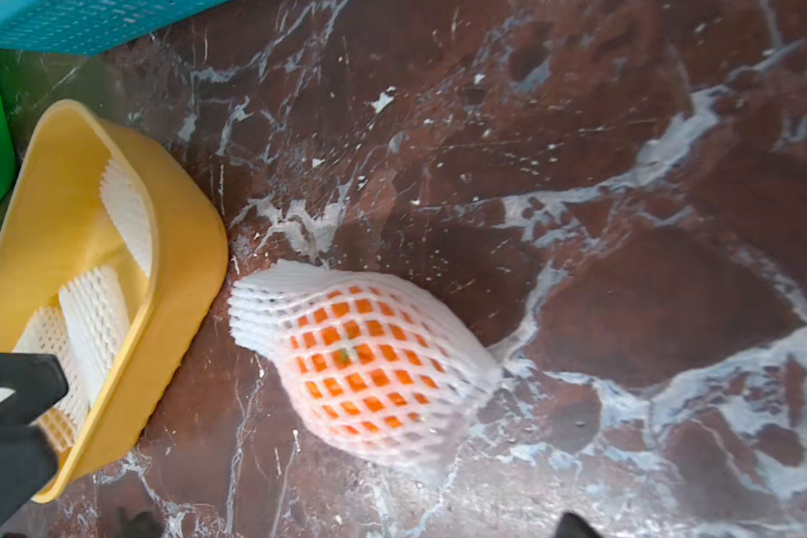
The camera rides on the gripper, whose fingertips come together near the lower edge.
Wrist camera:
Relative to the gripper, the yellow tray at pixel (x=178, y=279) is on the left.
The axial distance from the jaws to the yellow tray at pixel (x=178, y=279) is 7 in.
